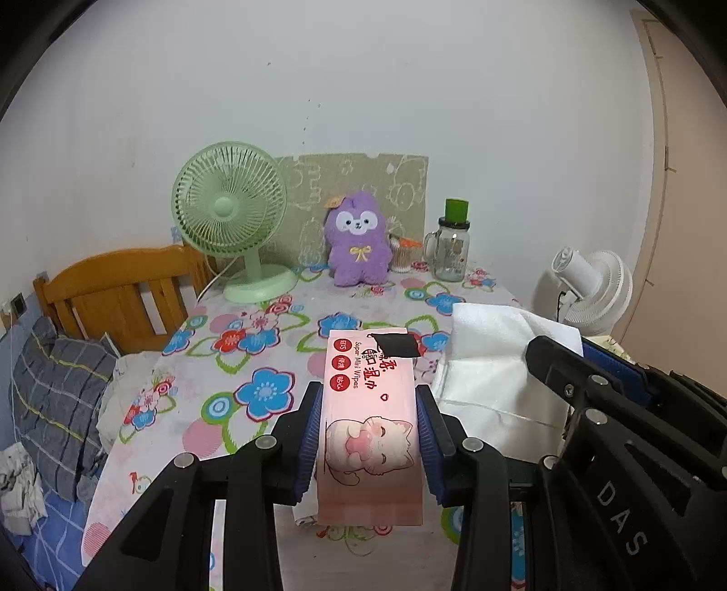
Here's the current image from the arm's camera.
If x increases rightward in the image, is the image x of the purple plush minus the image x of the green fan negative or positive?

positive

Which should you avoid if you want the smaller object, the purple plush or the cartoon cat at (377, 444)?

the purple plush

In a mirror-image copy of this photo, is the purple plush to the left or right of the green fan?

left

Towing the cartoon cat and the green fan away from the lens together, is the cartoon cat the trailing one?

yes

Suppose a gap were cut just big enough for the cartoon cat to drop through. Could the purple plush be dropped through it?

no

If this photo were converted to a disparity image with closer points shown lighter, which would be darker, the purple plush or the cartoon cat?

the purple plush

